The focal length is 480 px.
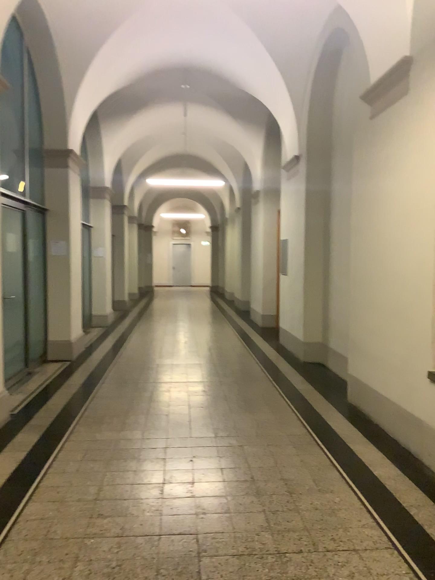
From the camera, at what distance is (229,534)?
258 cm

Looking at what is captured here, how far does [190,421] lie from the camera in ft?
14.3

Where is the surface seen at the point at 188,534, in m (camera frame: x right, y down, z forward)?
(-0.15, 1.34, 2.57)

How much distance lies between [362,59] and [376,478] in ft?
12.4

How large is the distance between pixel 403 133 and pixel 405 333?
1.59 metres

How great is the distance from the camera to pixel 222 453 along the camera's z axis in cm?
365

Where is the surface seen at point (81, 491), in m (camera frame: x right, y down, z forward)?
(-0.85, 1.31, 3.04)

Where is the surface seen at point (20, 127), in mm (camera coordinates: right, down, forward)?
(-1893, -1512, 4648)

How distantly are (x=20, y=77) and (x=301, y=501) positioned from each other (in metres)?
4.28

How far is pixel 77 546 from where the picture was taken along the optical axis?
97.2 inches

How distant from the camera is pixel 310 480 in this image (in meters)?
3.21

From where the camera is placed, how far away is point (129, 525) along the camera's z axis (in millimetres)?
2656

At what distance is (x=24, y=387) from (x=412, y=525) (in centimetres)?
353

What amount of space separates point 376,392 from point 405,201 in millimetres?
1765

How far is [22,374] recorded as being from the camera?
4961mm

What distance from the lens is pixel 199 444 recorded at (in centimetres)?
383

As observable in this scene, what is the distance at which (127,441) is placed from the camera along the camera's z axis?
12.7 ft

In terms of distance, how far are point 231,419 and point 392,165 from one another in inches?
104
